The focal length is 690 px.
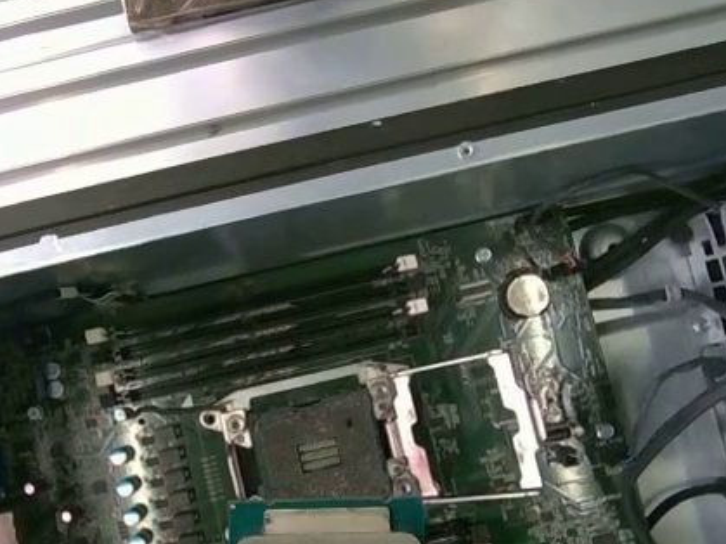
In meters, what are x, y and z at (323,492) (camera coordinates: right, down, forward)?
(-0.019, 0.103, 0.315)

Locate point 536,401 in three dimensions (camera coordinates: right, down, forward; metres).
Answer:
(0.081, 0.061, 0.332)

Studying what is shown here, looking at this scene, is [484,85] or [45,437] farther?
[484,85]

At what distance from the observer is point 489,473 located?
0.327 m

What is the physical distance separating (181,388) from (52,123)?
0.162 meters

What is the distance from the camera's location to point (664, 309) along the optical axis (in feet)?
1.184

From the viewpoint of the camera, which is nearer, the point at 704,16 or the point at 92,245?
the point at 92,245

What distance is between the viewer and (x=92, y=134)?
359mm

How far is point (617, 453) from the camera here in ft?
1.088

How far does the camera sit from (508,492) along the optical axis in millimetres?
325

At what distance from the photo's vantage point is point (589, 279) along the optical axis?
35.5 cm

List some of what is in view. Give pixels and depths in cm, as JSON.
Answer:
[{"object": "thin shiny metal cpu cover", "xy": [473, 433], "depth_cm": 32.9}]

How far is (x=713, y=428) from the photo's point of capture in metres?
0.354

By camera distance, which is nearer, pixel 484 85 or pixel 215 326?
pixel 215 326

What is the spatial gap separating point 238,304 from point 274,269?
0.079 ft

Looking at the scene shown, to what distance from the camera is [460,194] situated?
281 mm

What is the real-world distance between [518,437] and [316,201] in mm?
194
